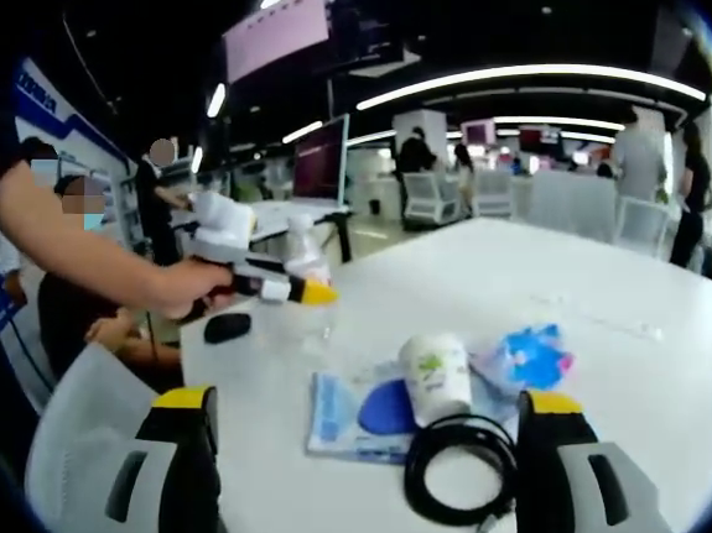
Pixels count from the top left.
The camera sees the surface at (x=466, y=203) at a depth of 2.791 meters.
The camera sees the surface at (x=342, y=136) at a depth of 0.588 meters.
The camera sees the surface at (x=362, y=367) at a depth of 0.326 meters.
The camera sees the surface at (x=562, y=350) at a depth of 0.247 meters.
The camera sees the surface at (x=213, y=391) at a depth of 0.092 meters.
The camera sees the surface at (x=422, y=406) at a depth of 0.199 meters.
